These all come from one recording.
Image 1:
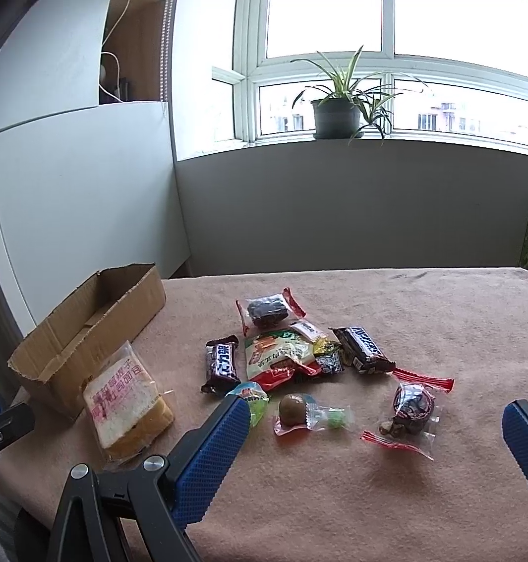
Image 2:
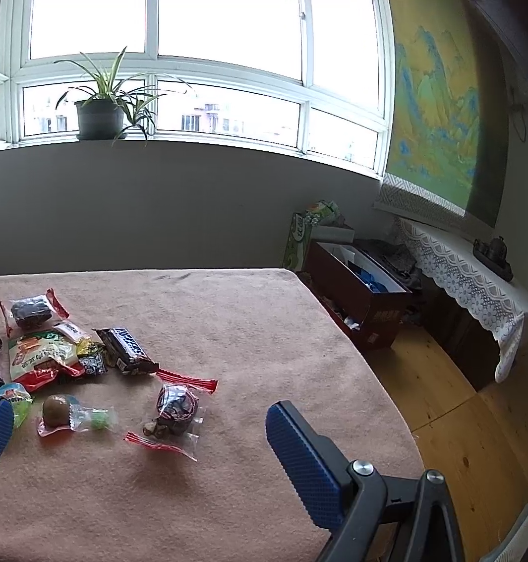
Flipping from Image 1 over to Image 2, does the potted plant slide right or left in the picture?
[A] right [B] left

B

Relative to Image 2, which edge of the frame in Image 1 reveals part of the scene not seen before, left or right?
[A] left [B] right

A

